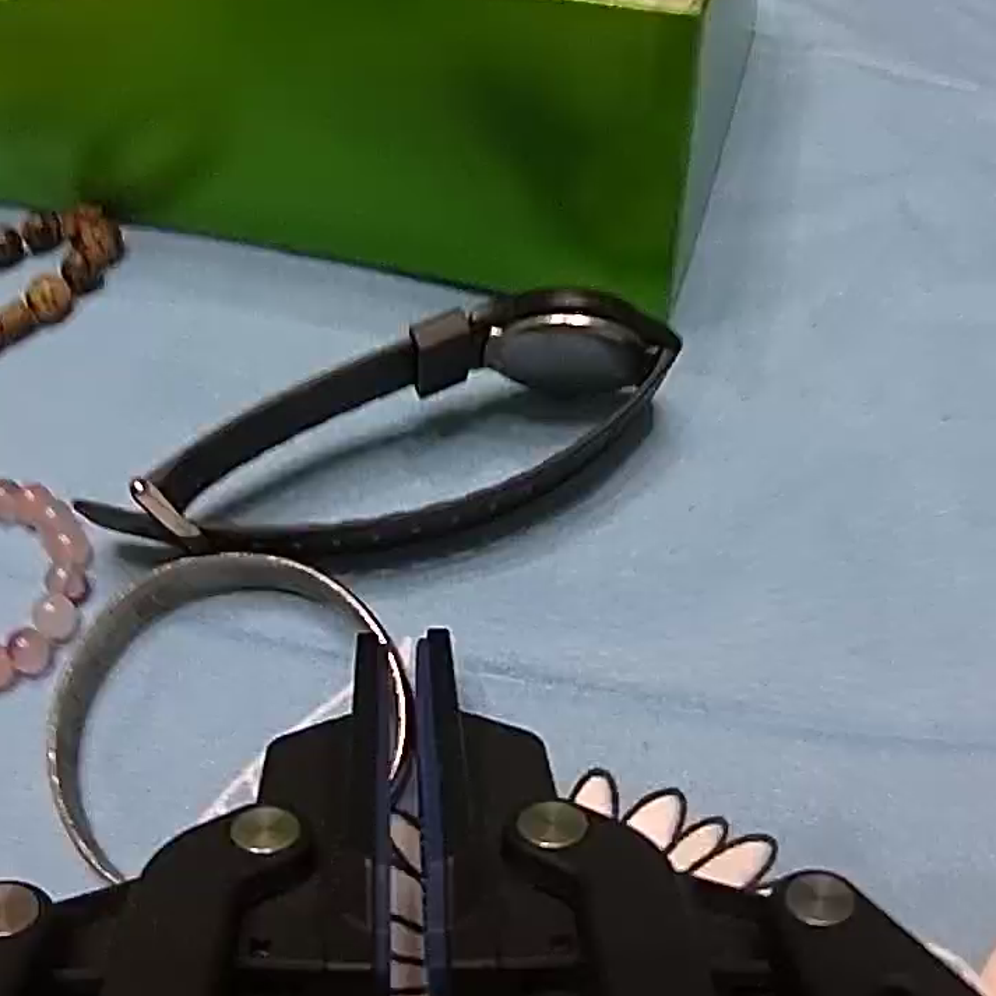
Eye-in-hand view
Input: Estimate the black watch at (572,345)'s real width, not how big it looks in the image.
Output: ~1.4 in
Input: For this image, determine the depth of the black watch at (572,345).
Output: ~6.0 in
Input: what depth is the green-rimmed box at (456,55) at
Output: ~6.0 in
